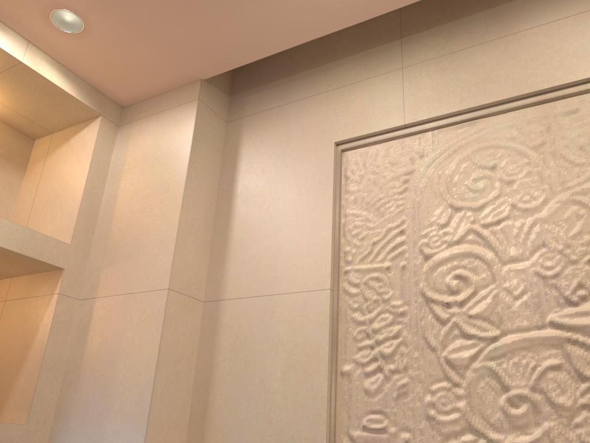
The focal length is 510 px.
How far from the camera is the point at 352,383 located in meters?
1.24

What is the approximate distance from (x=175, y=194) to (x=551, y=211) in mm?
1024

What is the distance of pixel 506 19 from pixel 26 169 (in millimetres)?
1701

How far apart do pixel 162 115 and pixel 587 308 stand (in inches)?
53.8

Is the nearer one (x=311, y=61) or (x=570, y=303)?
(x=570, y=303)

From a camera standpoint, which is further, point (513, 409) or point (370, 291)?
point (370, 291)

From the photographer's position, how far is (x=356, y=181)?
1449 mm

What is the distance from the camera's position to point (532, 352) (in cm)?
107

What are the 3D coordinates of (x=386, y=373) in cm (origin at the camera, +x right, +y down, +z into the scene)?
(21, 36, 120)

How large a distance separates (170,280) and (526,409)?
93cm

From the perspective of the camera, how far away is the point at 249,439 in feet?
4.23

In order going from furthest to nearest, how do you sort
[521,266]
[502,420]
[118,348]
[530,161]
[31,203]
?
[31,203]
[118,348]
[530,161]
[521,266]
[502,420]

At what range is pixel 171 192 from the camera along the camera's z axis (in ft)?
5.12

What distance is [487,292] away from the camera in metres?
1.16

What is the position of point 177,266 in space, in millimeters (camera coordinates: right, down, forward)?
(-337, 128, 1459)

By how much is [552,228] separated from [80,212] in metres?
1.37

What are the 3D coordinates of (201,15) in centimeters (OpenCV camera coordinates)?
(-26, -58, 144)

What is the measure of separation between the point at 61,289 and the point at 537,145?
4.54 ft

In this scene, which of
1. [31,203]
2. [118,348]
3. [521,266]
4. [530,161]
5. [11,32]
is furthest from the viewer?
[31,203]

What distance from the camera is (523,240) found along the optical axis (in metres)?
1.16

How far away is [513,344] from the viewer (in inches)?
42.8

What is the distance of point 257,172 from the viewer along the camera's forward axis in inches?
63.8
